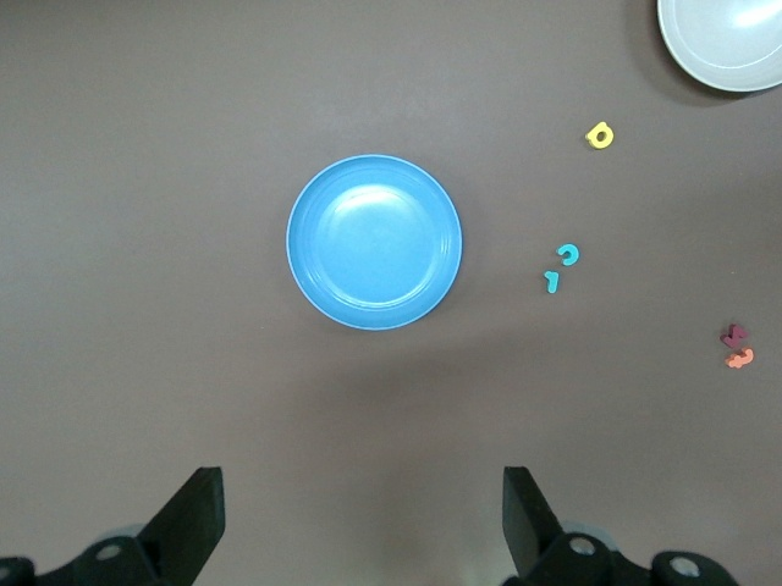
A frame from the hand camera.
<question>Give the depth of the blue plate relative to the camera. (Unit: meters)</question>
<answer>0.548 m</answer>
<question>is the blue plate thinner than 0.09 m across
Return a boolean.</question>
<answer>false</answer>
